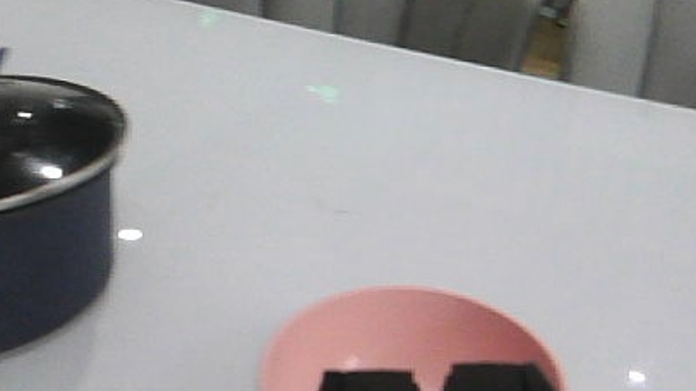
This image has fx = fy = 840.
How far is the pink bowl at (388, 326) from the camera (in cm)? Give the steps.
Actual span ≈ 12.8 cm
Edges: (261, 377), (533, 338)
Span in the image = √((533 − 261)² + (377 − 338)²) = 275 px
Depth = focal length × actual span / span in the image = 840 × 12.8 / 275 = 39.1 cm
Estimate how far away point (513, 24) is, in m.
1.30
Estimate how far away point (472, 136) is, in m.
0.77
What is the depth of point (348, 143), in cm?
72.3
